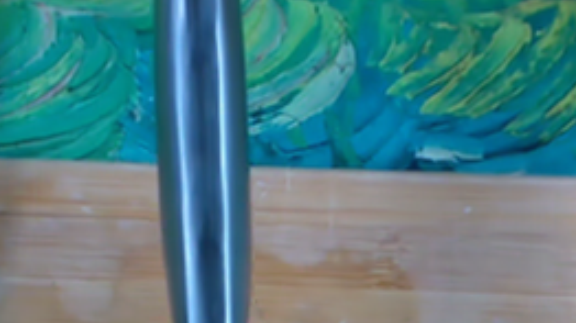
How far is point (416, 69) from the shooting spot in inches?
12.98

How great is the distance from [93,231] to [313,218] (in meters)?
0.068

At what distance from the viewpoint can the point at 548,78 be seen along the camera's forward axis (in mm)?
330

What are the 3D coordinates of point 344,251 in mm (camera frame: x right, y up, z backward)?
(17, -28, -305)

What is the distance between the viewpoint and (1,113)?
1.066 feet

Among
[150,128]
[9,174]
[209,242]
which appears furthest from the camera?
[150,128]

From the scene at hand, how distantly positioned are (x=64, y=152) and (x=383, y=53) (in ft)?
0.357

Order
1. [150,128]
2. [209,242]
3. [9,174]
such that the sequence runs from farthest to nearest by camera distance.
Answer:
[150,128] → [9,174] → [209,242]

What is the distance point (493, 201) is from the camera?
309 millimetres

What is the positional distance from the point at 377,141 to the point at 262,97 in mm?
40

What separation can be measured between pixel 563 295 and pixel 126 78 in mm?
155

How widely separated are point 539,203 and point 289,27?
0.320 ft

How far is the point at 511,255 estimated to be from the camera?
1.008 ft

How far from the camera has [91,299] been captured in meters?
0.300

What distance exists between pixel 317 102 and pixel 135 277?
3.27 inches

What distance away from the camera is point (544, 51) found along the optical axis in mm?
331

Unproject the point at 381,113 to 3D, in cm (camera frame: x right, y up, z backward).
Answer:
(3.0, 1.6, -32.8)

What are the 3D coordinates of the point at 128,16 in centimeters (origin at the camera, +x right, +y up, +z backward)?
(-5.3, 4.8, -33.0)

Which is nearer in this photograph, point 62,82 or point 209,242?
point 209,242

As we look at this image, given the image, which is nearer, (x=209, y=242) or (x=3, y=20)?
(x=209, y=242)

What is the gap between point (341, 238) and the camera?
0.306 meters

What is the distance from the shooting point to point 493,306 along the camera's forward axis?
0.305m

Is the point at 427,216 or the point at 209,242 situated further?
the point at 427,216
